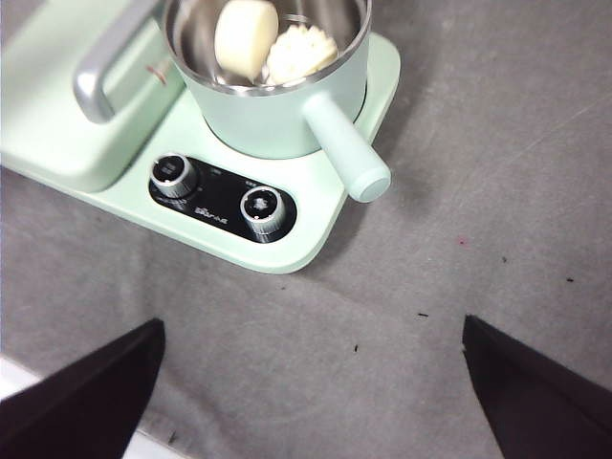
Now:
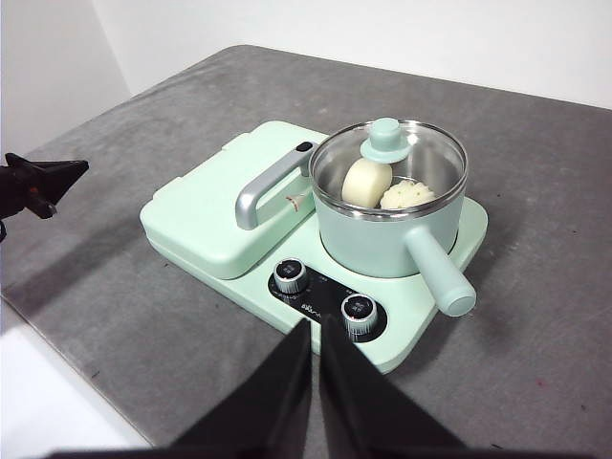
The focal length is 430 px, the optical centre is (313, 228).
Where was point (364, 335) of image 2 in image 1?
[274, 232]
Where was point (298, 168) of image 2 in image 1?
[153, 21]
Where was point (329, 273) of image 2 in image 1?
[221, 163]
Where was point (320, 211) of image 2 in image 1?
[193, 88]
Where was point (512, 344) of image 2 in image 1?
[432, 205]
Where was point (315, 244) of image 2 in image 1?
[198, 126]
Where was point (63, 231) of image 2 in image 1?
out of view
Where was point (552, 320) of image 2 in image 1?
[472, 171]
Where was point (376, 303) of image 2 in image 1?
[281, 194]
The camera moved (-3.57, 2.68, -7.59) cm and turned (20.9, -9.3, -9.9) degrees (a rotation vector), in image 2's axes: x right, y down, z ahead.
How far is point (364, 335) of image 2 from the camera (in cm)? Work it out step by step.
Match in image 1: (274, 232)
Lens distortion: small
Without the rotation = (274, 232) rotated by (-20.9, 9.3, 9.9) degrees = (330, 395)
Shift in y = 395 − 335 = 60 px
Pixels from centre = 395 − 228 = 167 px
Depth = (focal length × move down − pixels from centre × move ahead) / shift = (430 × 2.68 − 167 × (-7.59)) / 60 = (1152.4 − (-1267.53)) / 60 = 2419.93 / 60 = 40.3 cm
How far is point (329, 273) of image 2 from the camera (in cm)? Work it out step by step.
Match in image 1: (221, 163)
Lens distortion: small
Without the rotation = (221, 163) rotated by (-20.9, 9.3, 9.9) degrees = (291, 312)
Shift in y = 312 − 273 = 39 px
Pixels from centre = 312 − 228 = 84 px
Depth = (focal length × move down − pixels from centre × move ahead) / shift = (430 × 2.68 − 84 × (-7.59)) / 39 = (1152.4 − (-637.56)) / 39 = 1789.96 / 39 = 45.9 cm
